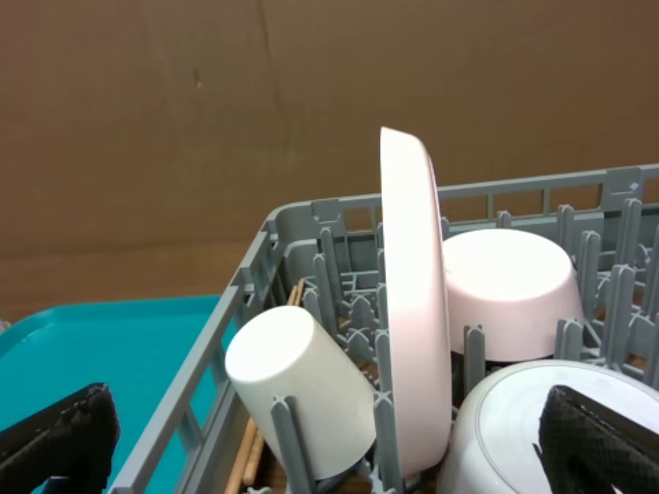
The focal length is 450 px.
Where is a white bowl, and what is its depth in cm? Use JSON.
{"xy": [490, 464], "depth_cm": 17.1}
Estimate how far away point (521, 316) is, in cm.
27.5
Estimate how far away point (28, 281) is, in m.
0.66
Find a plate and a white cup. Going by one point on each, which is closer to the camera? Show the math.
Plate: pixel (411, 218), depth ≈ 17.1 cm
White cup: pixel (286, 358), depth ≈ 23.5 cm
Comparison: 17.1 < 23.5
Closer: plate
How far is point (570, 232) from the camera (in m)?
0.42
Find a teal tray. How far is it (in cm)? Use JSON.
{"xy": [118, 343], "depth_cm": 46.3}
